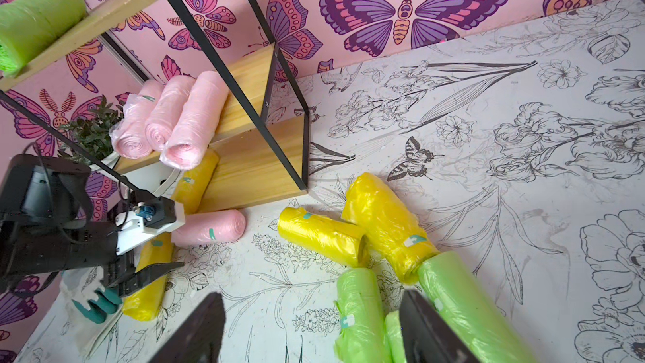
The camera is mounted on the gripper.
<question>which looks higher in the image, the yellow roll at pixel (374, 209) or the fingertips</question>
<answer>the yellow roll at pixel (374, 209)</answer>
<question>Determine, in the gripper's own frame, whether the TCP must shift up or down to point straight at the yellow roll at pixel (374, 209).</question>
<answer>down</answer>
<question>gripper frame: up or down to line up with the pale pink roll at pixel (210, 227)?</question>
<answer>down</answer>
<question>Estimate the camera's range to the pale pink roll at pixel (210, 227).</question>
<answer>473 millimetres</answer>
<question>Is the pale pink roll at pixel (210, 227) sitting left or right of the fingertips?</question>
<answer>left</answer>
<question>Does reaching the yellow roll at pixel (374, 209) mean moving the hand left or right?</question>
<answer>right</answer>
